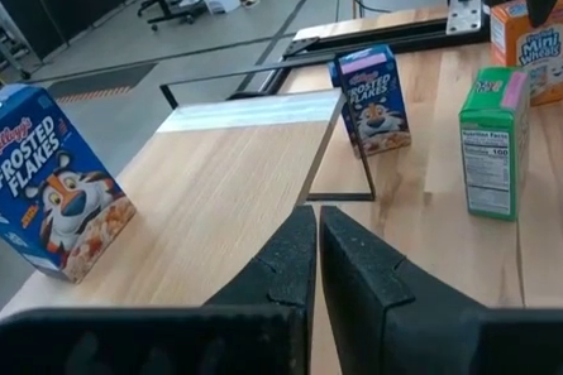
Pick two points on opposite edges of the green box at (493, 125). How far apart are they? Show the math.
True span ≈ 13.9 cm
Edge pixels: (492, 217), (495, 67)
Apparent span = sqrt((495 - 492)^2 + (217 - 67)^2) = 150 px
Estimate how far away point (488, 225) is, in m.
0.384
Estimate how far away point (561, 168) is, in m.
0.406
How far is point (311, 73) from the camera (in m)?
0.731
